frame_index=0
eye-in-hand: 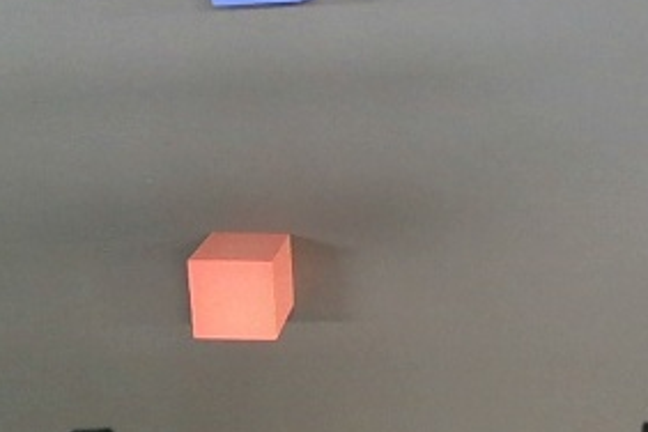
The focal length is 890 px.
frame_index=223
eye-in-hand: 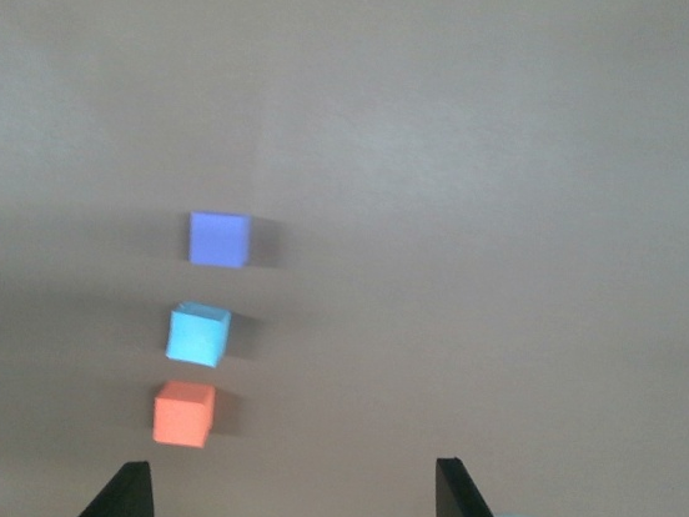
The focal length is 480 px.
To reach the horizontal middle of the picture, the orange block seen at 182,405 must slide right.
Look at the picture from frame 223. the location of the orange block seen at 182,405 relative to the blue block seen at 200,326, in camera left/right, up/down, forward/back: 2.9 centimetres left, 10.2 centimetres down and 2.4 centimetres forward
